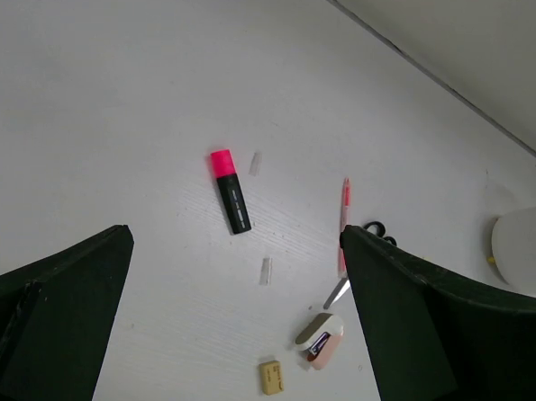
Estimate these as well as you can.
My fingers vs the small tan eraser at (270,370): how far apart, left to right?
0.029 metres to the right

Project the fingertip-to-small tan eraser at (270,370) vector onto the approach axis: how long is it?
~0.013 metres

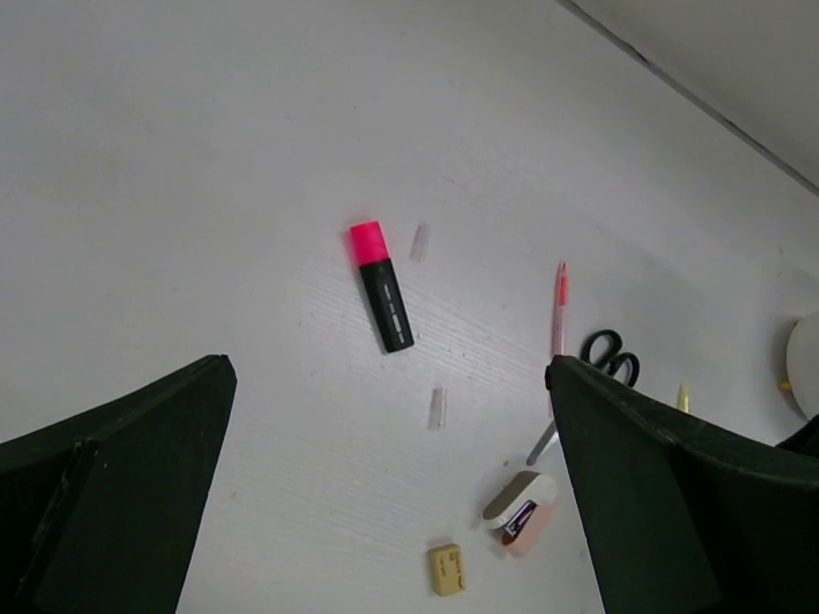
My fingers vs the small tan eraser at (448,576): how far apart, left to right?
0.034 metres to the right

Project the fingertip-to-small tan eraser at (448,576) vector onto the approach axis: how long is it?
~0.010 metres

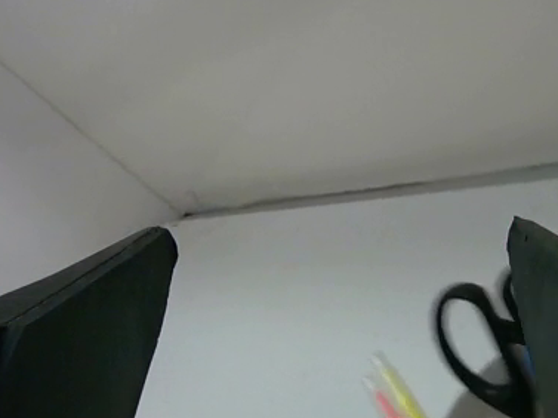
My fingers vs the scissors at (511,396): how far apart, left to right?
0.066 metres to the right

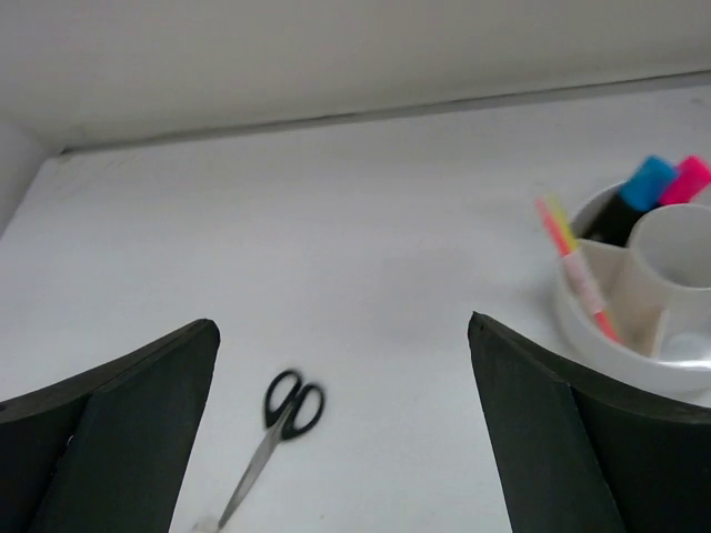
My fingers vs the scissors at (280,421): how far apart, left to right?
0.069 metres to the left

